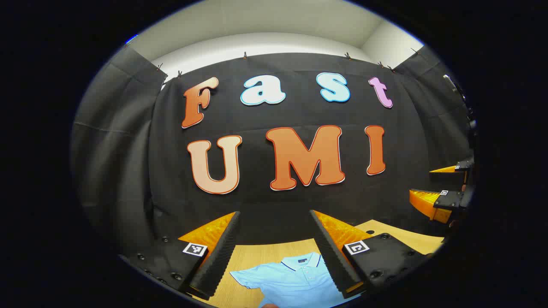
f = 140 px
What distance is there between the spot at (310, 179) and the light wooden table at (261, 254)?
Approx. 50.4cm
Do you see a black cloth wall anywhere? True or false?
True
